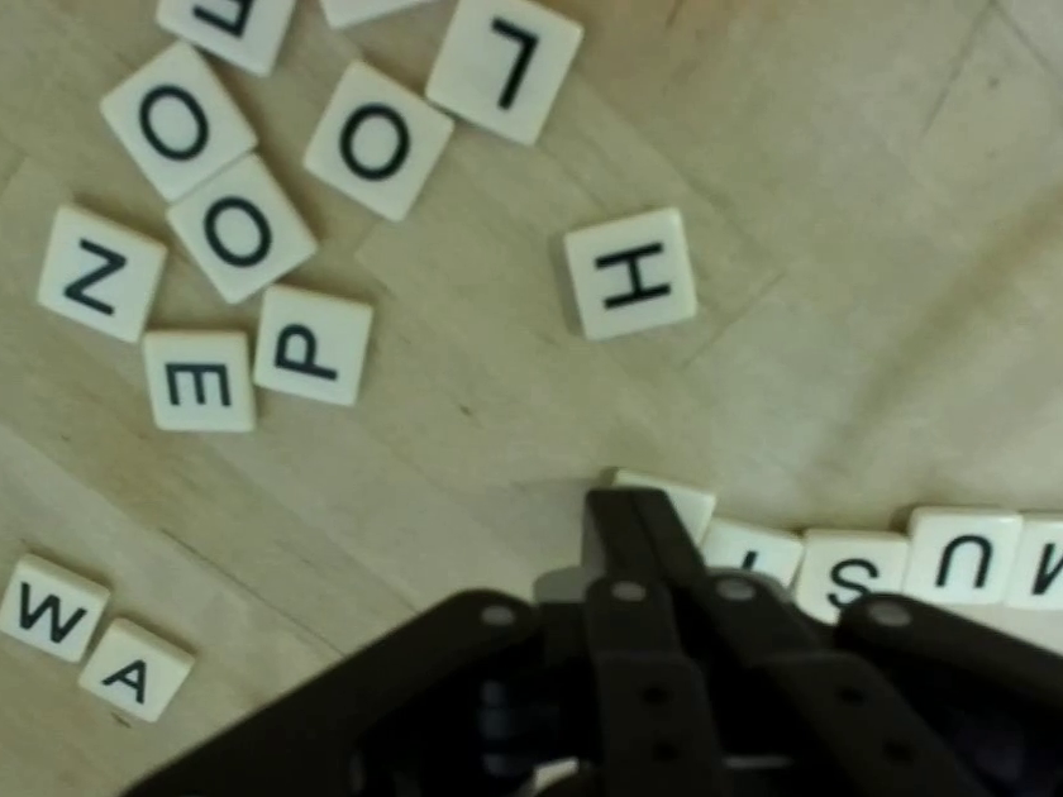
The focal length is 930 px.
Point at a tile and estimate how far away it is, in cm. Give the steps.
Position in the image: (382, 130)
Edge pixels: (325, 111), (430, 172)
Size in the image = sqrt((430 - 325)^2 + (172 - 111)^2) = 121 px
Physical size: about 1.9 cm
Distance from the camera = focal length * physical size / size in the image = 930 * 1.9 / 121 = 14.6 cm
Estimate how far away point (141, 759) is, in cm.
21.1
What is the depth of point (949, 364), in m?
0.160
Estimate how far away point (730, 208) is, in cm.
15.2
